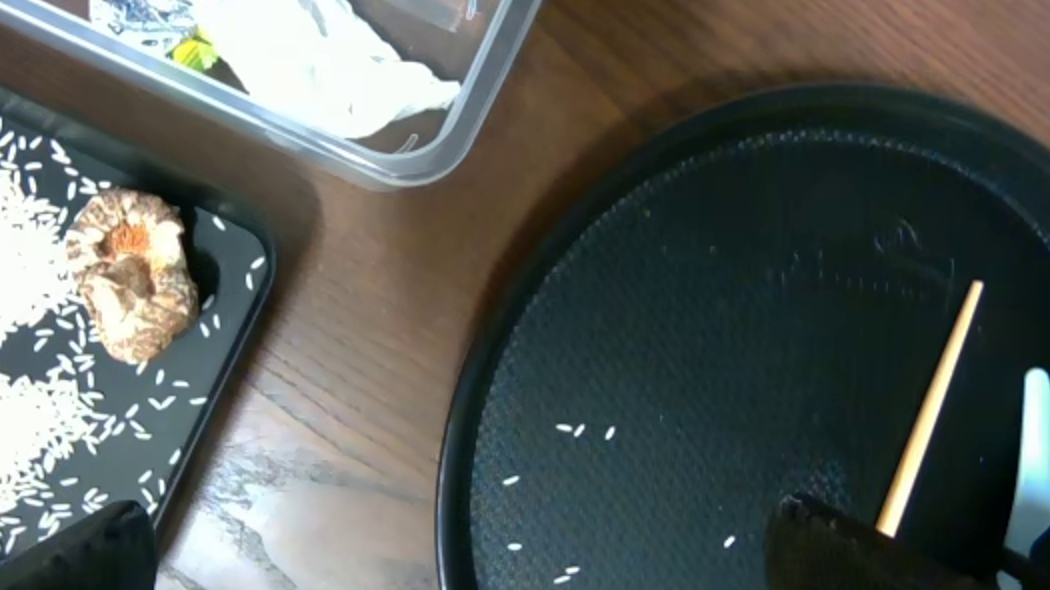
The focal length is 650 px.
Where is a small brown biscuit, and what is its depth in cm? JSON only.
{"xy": [135, 273], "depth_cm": 24.3}
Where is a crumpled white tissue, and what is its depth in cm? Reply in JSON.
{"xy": [309, 43], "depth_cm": 24.2}
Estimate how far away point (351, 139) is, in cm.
26.7
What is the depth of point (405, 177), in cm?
27.2
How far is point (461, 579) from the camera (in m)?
0.270
